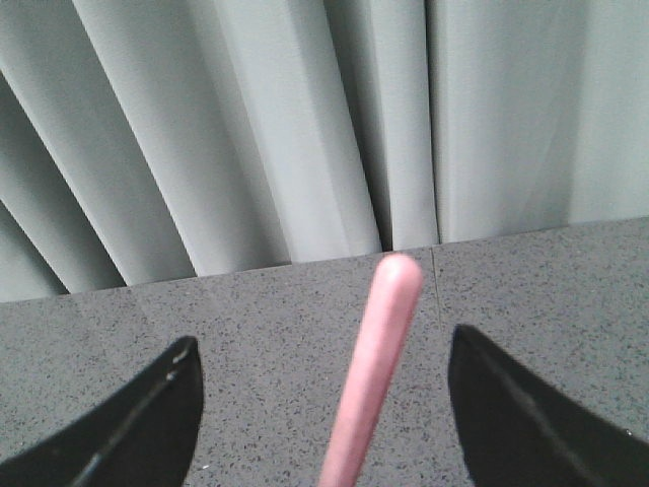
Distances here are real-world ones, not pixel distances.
Please compute the straight-line distance between the point at (x=415, y=449) and the point at (x=312, y=369). Tell me briefly.
Answer:
Best guess: 9.5 cm.
How far away does the point at (x=134, y=334) sit from the point where this was shot? Tell me briefly.
Answer:
It's 44.4 cm away.
Depth to the point at (x=312, y=369), please. Tell me briefly.
Answer:
It's 36.0 cm away.
Tell me the distance from the viewpoint to the point at (x=68, y=386). Tell me briefly.
Answer:
I'd estimate 40.9 cm.
Estimate the distance from the camera to the point at (x=113, y=161). Tell me briefly.
Answer:
The depth is 46.6 cm.
From the point at (x=422, y=80), how far is the point at (x=113, y=161)? Tell me briefly.
Answer:
Roughly 28.8 cm in a straight line.
